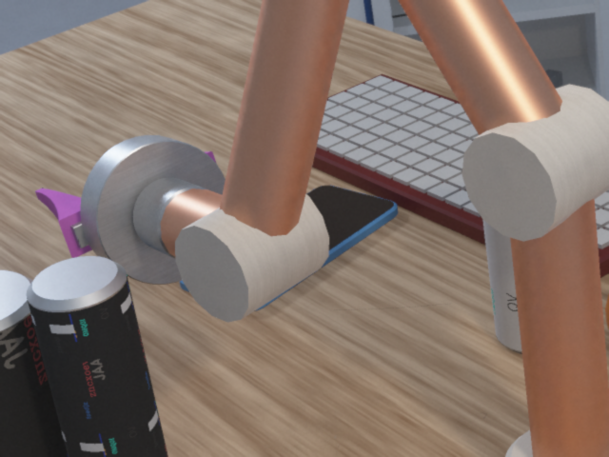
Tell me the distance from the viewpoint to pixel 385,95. 51.4 in
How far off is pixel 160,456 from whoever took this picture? 35.4 in
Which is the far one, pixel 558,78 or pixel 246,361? pixel 558,78
